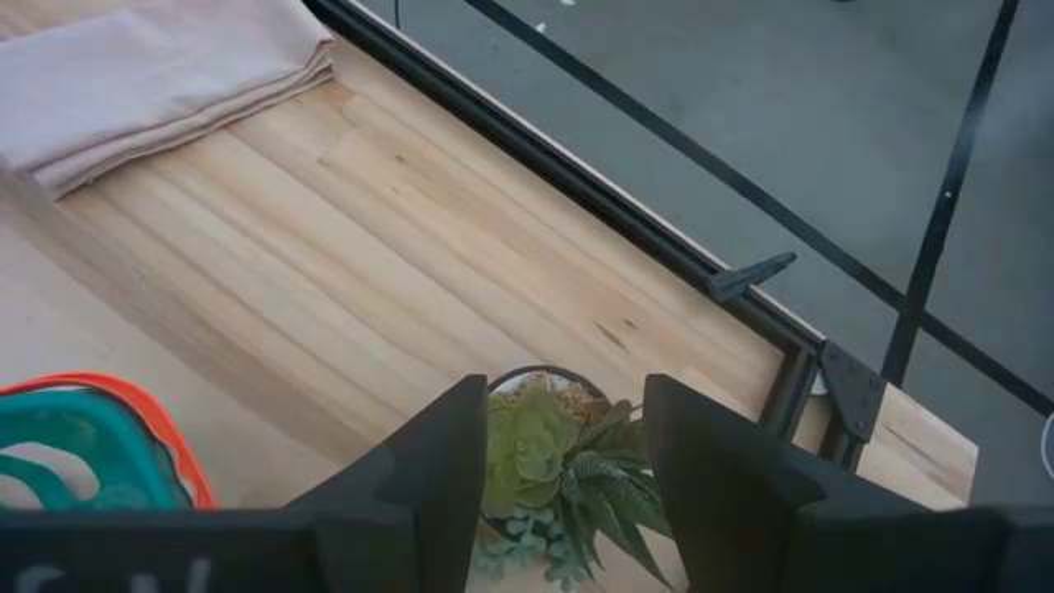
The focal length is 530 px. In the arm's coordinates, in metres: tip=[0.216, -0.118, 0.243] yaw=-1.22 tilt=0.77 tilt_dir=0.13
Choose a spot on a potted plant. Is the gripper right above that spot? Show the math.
Potted plant: at (572, 488)
Spot straight below the gripper: (456, 475)
Offset right in the picture ≈ 0.053 m
Offset up in the picture ≈ -0.010 m
Picture right, in the arm's axes = (cos(yaw), sin(yaw)) = (cos(-1.22), sin(-1.22)) = (0.344, -0.939)
Picture up, in the arm's axes = (-sin(yaw), cos(yaw)) = (0.939, 0.344)
Move = offset right · picture right + offset up · picture up = 0.053 · (0.344, -0.939) + (-0.010) · (0.939, 0.344) = (0.009, -0.053) m
Goal = tip + move = (0.216, -0.118) + (0.009, -0.053) = (0.225, -0.171) m
Distance to move = √(0.009² + (-0.053)²) = 0.054 m
Lined up (within 0.02 m)? 0.054 ≥ 0.02, so no
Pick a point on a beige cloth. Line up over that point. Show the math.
Beige cloth: at (122, 83)
Spot straight below the gripper: (456, 475)
Offset right in the picture ≈ -0.253 m
Offset up in the picture ≈ 0.259 m
Picture right, in the arm's axes = (cos(yaw), sin(yaw)) = (cos(-1.22), sin(-1.22)) = (0.344, -0.939)
Picture up, in the arm's axes = (-sin(yaw), cos(yaw)) = (0.939, 0.344)
Move = offset right · picture right + offset up · picture up = -0.253 · (0.344, -0.939) + 0.259 · (0.939, 0.344) = (0.156, 0.327) m
Goal = tip + move = (0.216, -0.118) + (0.156, 0.327) = (0.372, 0.209) m
Distance to move = √(0.156² + 0.327²) = 0.362 m
Lined up before moving (within 0.02 m)? 0.362 ≥ 0.02, so no
